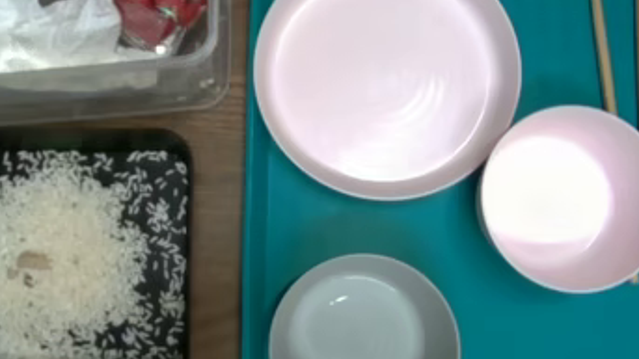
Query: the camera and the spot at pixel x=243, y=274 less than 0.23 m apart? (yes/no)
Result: no
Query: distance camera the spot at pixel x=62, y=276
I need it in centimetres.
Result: Looks like 41.4 cm.
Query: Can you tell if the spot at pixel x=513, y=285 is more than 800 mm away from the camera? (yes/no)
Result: no
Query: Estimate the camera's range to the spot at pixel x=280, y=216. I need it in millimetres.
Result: Maybe 437 mm.
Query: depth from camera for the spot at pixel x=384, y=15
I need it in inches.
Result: Depth: 17.9 in.
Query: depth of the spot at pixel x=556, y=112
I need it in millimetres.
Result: 412 mm from the camera.
